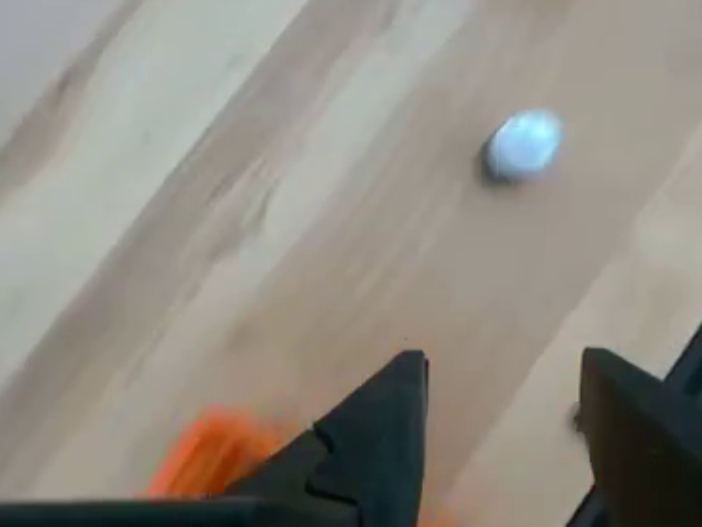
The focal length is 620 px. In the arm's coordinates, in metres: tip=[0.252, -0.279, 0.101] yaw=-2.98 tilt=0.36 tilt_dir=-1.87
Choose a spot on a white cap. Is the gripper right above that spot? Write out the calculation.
White cap: pixel (524, 143)
Spot straight below the gripper: (421, 310)
Error right in the picture ≈ 0.034 m
Error up in the picture ≈ 0.056 m
Picture right, in the arm's axes = (cos(yaw), sin(yaw)) = (cos(-2.98), sin(-2.98)) = (-0.987, -0.161)
Picture up, in the arm's axes = (-sin(yaw), cos(yaw)) = (0.161, -0.987)
Move = error right × picture right + error up × picture up = 0.034 × (-0.987, -0.161) + 0.056 × (0.161, -0.987) = (-0.025, -0.061) m
New position = tip + move = (0.252, -0.279) + (-0.025, -0.061) = (0.227, -0.340) m
Length of the move = √((-0.025)² + (-0.061)²) = 0.066 m
Lined up (within 0.02 m)? 0.066 ≥ 0.02, so no
